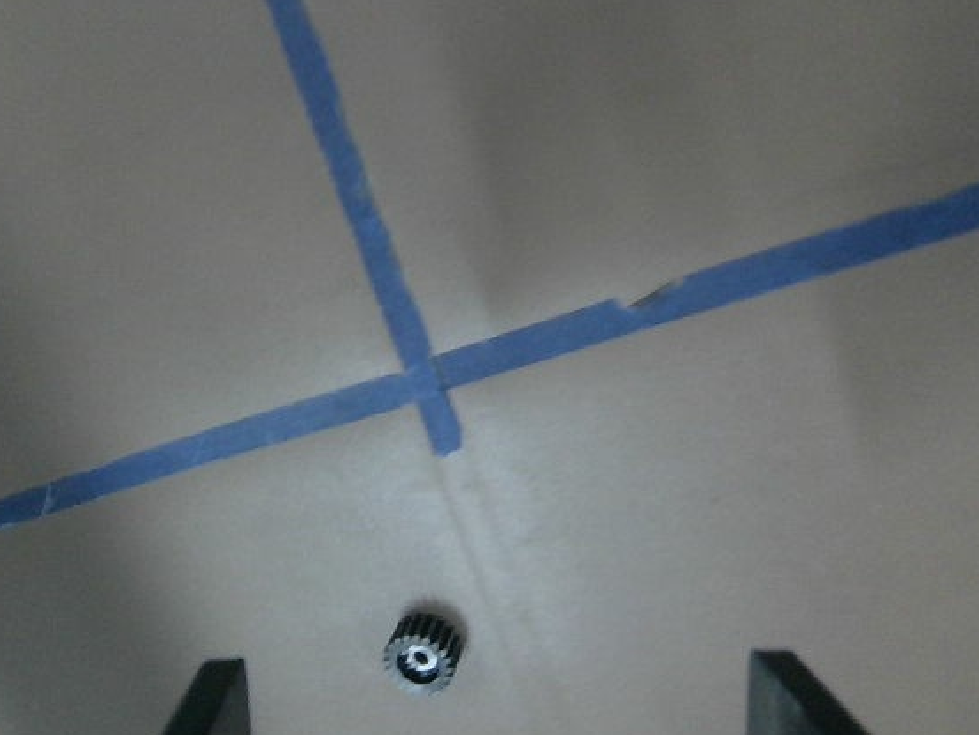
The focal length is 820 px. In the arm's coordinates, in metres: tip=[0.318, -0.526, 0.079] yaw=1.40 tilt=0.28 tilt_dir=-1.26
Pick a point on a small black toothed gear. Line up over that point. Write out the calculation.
Small black toothed gear: pixel (422, 650)
Where the gripper would land: (541, 514)
Error right in the image: about -0.036 m
Error up in the image: about -0.047 m
Image right, in the arm's axes = (cos(yaw), sin(yaw)) = (cos(1.40), sin(1.40)) = (0.170, 0.985)
Image up, in the arm's axes = (-sin(yaw), cos(yaw)) = (-0.985, 0.170)
Move = error right * image right + error up * image up = -0.036 * (0.170, 0.985) + (-0.047) * (-0.985, 0.170) = (0.040, -0.043) m
New position = tip + move = (0.318, -0.526) + (0.040, -0.043) = (0.358, -0.569) m
Distance to move = sqrt(0.040^2 + (-0.043)^2) = 0.059 m
Lined up already (within 0.02 m)? 0.059 >= 0.02, so no
